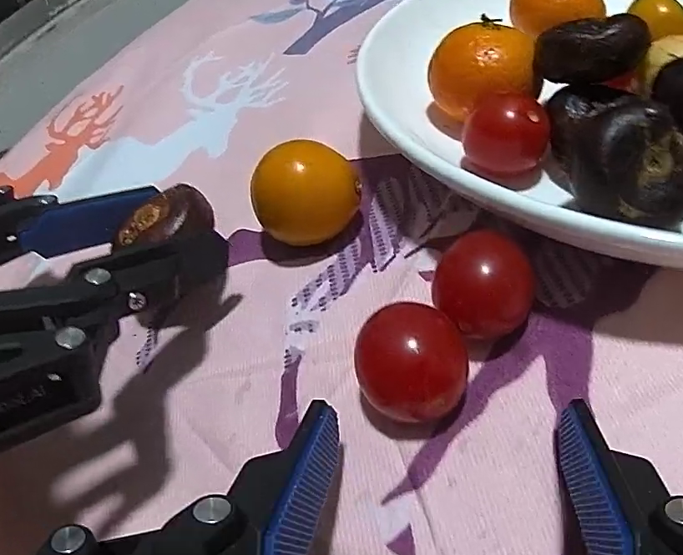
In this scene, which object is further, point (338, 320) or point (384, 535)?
point (338, 320)

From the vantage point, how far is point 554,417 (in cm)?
12.5

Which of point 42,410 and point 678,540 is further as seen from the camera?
point 42,410

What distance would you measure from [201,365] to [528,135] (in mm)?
133

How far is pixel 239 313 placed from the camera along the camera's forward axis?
18.1 centimetres

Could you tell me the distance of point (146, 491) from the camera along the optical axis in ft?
0.474

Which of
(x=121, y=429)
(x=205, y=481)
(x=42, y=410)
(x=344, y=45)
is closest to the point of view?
(x=42, y=410)

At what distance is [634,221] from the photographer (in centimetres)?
12.6

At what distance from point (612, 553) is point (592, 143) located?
0.106 meters

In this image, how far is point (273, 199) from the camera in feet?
0.576

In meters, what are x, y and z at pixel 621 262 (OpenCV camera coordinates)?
(0.087, -0.005, 0.144)

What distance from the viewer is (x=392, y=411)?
125 millimetres

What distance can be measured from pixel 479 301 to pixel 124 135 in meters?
0.260

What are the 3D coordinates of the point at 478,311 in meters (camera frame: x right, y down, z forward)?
(0.035, 0.009, 0.131)

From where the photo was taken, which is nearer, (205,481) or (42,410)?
(42,410)

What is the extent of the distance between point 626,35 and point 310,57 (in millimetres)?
209

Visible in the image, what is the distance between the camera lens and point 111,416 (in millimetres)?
167

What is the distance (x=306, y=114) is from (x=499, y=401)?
7.11 inches

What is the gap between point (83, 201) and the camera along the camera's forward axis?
0.566 feet

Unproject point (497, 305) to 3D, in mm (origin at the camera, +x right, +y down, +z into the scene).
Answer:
(40, 7, 129)

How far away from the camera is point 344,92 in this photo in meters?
0.260

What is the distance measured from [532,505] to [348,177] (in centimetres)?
12.0

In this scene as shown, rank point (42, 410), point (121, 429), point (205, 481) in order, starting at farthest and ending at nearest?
point (121, 429), point (205, 481), point (42, 410)
